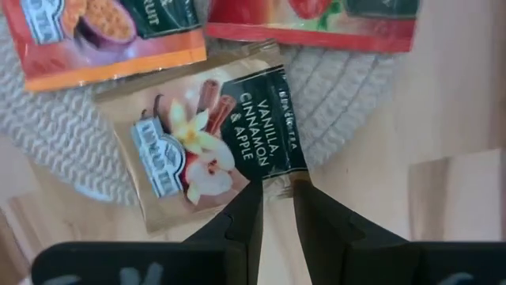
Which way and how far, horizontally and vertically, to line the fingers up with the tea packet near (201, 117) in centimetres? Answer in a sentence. To point right at the tea packet near (201, 117), I need to shift 3.2cm left and 2.9cm up.
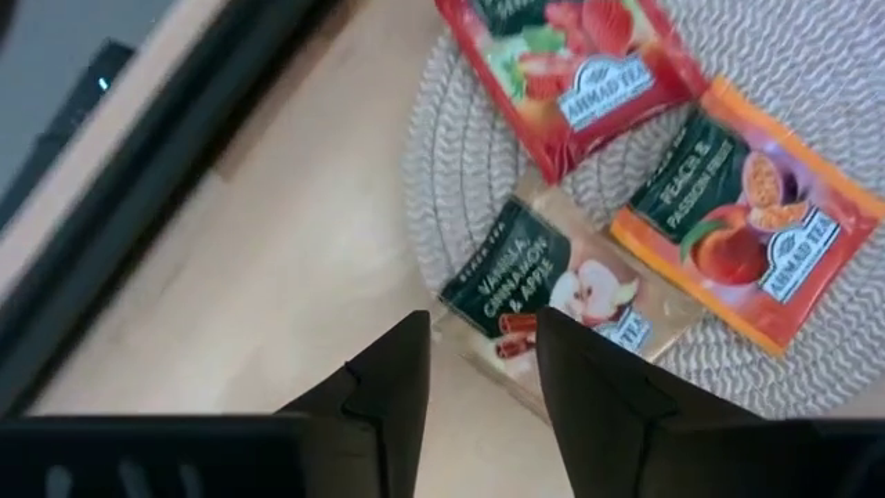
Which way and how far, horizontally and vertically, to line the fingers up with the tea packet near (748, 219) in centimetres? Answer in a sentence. To point right at the tea packet near (748, 219), I need to shift 8.9cm right and 1.6cm up.
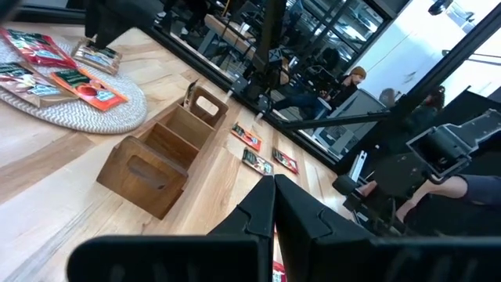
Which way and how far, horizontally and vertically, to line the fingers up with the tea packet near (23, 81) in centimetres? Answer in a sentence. To point right at the tea packet near (23, 81), I need to shift 25.9cm left and 2.6cm up.
